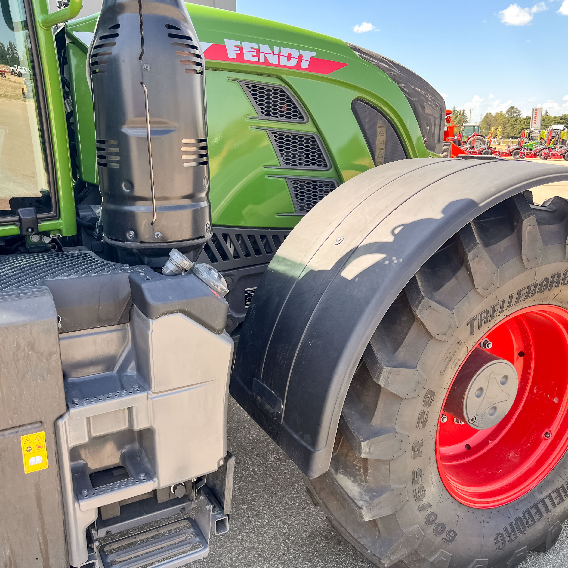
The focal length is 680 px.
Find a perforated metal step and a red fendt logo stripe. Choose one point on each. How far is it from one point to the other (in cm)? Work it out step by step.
Perforated metal step: at (9, 273), depth ≈ 192.2 cm
Red fendt logo stripe: at (270, 56), depth ≈ 259.5 cm
Offset in the image plane ≈ 111.3 cm
Depth offset = 259.5 - 192.2 = 67.3 cm
Total distance = √(offset in the image plane² + depth offset²) = √(111.3² + 67.3²) = 130.1 cm
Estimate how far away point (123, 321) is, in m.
1.916
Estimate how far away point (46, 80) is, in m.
2.108
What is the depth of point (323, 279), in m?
2.067
